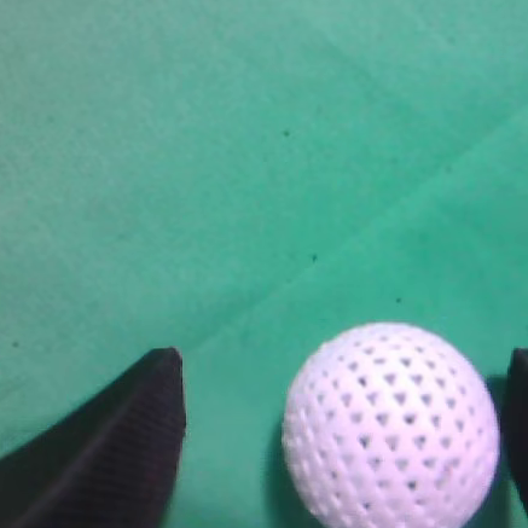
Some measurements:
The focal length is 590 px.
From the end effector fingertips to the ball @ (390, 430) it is 1.0 inches.
